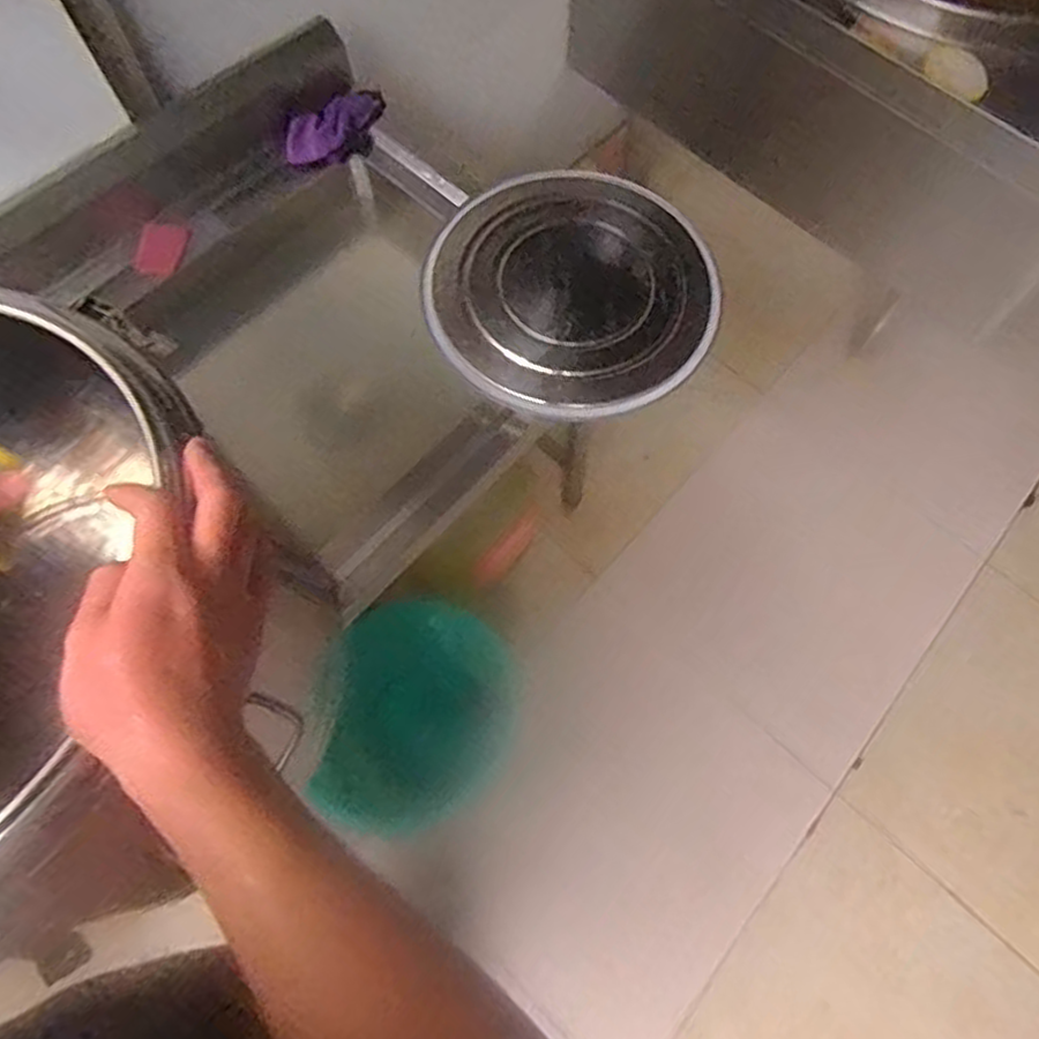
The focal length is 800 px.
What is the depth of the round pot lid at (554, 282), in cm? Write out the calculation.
Edges: (421, 297), (722, 297)
Actual size ≈ 37.9 cm
Size in the image = 722 - 421 = 301 px
Distance = focal length × actual size / size in the image = 800 × 37.9 / 301 = 100.7 cm
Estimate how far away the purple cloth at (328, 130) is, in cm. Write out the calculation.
Edges: (282, 147), (384, 111)
Actual size ≈ 15.3 cm
Size in the image = √((384 - 282)² + (147 - 111)²) = 108 px
Distance = focal length × actual size / size in the image = 800 × 15.3 / 108 = 113.3 cm
